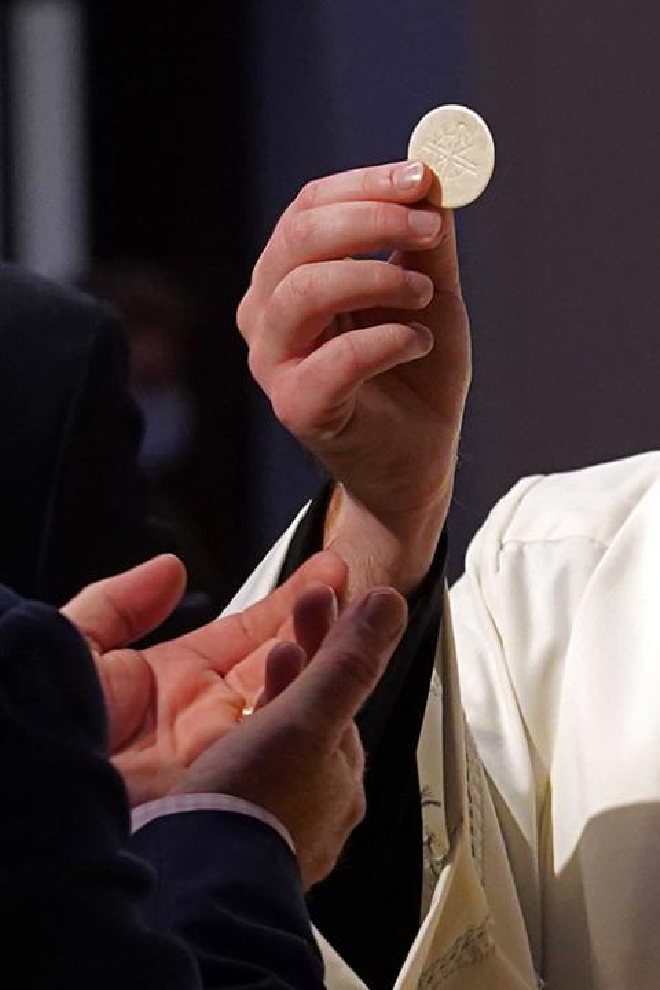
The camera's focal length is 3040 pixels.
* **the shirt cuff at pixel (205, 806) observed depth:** 109.9cm
